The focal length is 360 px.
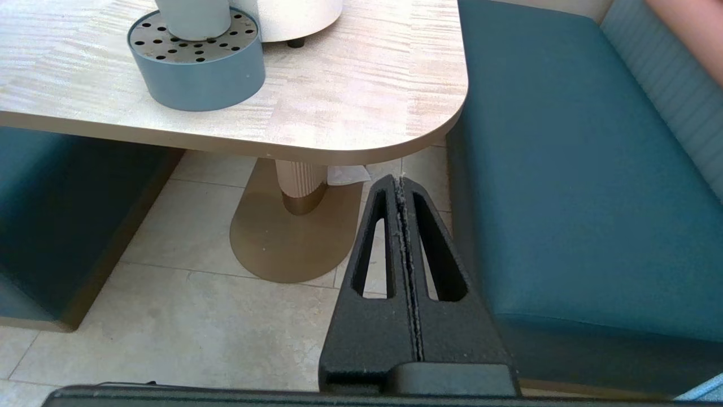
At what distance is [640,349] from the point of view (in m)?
0.619

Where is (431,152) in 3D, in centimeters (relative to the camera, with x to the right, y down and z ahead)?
(26.8, -19.8, 141.2)

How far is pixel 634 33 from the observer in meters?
1.094

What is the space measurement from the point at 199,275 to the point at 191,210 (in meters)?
0.241

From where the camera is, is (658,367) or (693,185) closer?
(658,367)

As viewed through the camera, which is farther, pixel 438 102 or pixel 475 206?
pixel 475 206

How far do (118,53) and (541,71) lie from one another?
101.2 centimetres

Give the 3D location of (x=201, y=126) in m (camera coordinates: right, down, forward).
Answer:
(-0.150, -0.073, 0.344)

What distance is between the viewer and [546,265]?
24.82 inches

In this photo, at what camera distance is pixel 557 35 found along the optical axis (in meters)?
1.167

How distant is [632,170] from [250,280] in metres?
0.991

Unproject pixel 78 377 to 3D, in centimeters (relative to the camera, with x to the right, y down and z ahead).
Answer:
(-68.3, 42.0, 87.7)

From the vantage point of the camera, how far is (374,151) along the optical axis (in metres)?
0.342

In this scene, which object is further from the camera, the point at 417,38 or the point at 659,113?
the point at 659,113

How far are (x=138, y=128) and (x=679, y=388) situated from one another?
1.023 m

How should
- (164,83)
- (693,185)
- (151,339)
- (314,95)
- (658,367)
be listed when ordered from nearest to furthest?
(164,83), (314,95), (658,367), (693,185), (151,339)

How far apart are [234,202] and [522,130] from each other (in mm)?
896

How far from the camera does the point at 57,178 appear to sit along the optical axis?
771 millimetres

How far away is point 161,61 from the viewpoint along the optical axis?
32.2 centimetres

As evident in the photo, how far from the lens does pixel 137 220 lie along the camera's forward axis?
1.108 metres

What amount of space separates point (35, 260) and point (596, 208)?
3.754 ft

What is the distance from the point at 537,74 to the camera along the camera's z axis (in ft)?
3.326

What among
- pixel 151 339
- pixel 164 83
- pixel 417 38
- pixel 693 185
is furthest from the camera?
pixel 151 339
